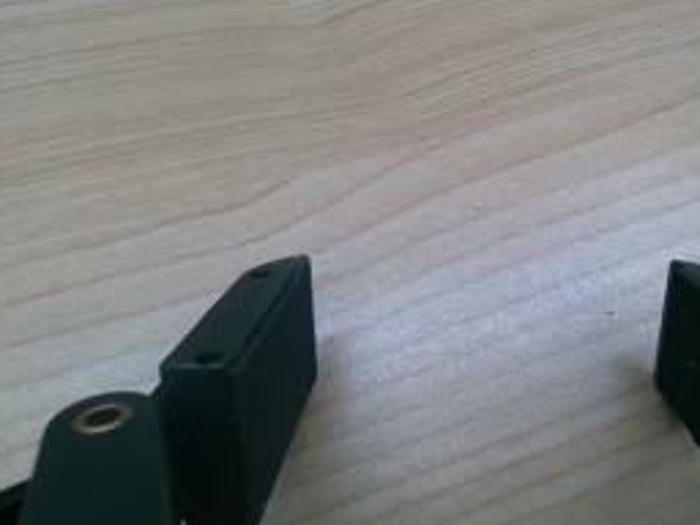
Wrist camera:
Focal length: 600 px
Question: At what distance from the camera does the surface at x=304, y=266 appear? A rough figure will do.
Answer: approx. 91mm

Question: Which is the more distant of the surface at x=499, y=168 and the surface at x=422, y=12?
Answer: the surface at x=422, y=12

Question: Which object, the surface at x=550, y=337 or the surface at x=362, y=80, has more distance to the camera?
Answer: the surface at x=362, y=80

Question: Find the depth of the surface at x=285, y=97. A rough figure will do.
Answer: approx. 147mm

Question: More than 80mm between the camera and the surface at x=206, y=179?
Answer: yes

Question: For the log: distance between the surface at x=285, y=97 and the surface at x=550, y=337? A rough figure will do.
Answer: approx. 85mm

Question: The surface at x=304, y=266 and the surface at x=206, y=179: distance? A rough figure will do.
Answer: approx. 55mm

